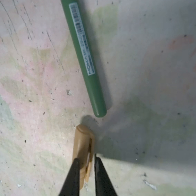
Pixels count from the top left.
How far off are the gripper fingertips from the gold cap at [83, 141] in mm? Answer: 17 millimeters
Where is the green pen at [84, 52] vertically relative to where my hand is pointing, in the wrist camera image in mm? Answer: 78 millimeters up
Where along the depth axis is the green pen at [84, 52], counting from the camera in mm? Answer: 78 millimeters
